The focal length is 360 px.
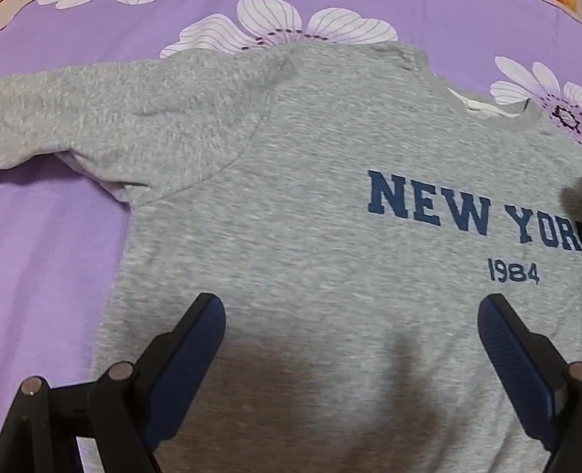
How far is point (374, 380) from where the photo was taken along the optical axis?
0.516 feet

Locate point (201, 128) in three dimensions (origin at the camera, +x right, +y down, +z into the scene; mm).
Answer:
(-57, -64, 208)

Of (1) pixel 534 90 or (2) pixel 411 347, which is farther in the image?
(1) pixel 534 90

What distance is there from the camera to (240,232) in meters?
0.183

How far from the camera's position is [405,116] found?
256 millimetres

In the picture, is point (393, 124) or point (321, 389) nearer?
point (321, 389)

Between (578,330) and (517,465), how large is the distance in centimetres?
11.0

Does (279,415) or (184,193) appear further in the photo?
(184,193)

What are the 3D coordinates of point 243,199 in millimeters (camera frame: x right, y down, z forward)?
(-26, -20, 192)

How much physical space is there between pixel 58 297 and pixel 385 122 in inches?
9.51

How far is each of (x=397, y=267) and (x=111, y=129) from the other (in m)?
0.178

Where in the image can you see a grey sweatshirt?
(297, 194)

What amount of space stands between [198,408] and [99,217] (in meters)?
0.111

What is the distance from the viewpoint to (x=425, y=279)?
18.9cm

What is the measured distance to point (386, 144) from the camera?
23.5 cm

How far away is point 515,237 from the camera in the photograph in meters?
0.217

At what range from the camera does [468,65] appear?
33.0 cm

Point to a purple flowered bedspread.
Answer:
(7, 242)

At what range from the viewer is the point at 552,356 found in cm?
6.8
